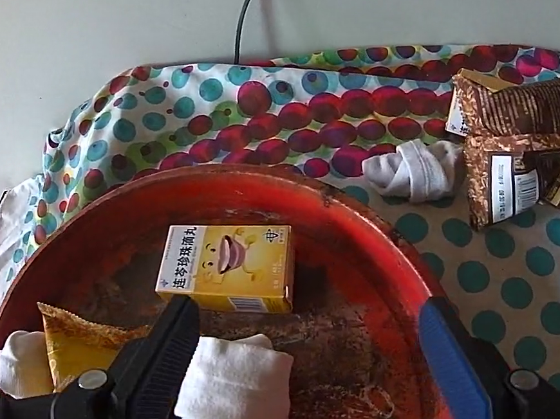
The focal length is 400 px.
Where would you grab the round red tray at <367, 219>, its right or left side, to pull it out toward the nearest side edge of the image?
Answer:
right
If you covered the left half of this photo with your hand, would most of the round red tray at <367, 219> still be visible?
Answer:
yes
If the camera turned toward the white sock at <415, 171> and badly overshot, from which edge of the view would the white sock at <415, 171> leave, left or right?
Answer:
left
